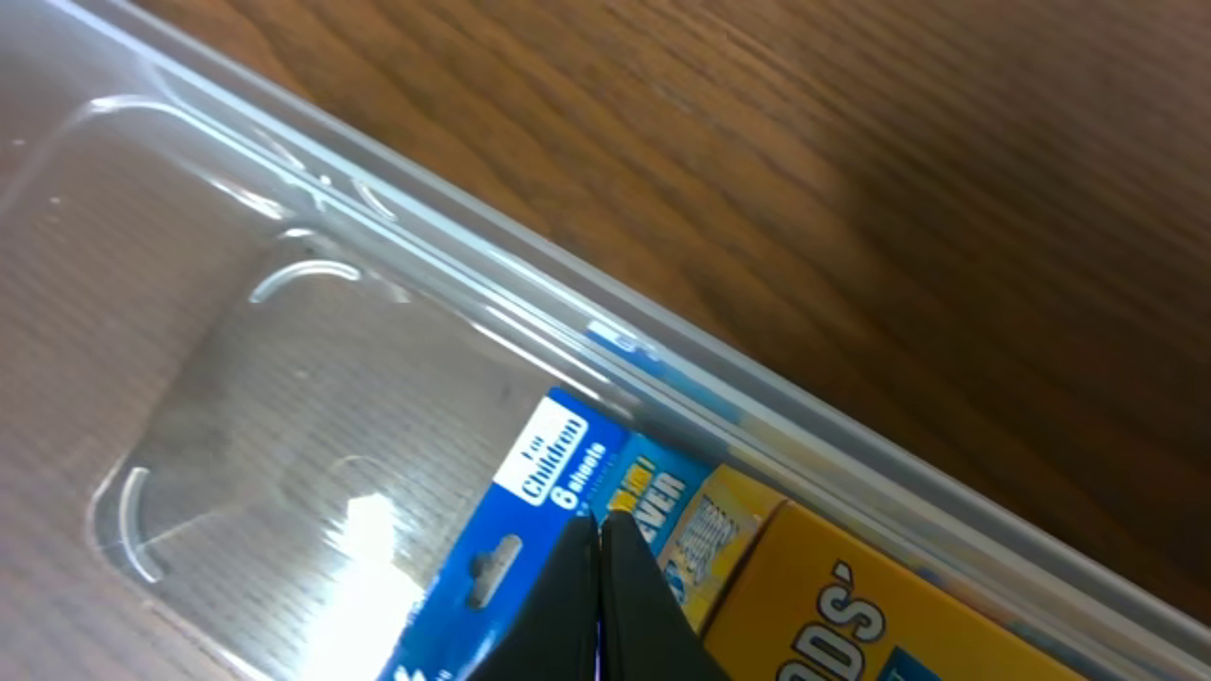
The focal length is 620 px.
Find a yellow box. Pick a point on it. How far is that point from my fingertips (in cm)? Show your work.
Where the fingertips would meet: pixel (598, 563), depth ≈ 9.5 cm
Yellow box: pixel (733, 502), depth ≈ 13.3 cm
Ahead = object depth - fingertip depth = 13.3 - 9.5 = 3.8 cm
Right of the fingertips ≈ 2.9 cm
Down from the fingertips ≈ 0.1 cm
Total distance = √(ahead² + right² + down²) = √(3.8² + 2.9² + 0.1²) = 4.8 cm
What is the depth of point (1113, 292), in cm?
17.6
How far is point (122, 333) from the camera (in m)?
0.18
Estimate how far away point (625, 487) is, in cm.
15.0
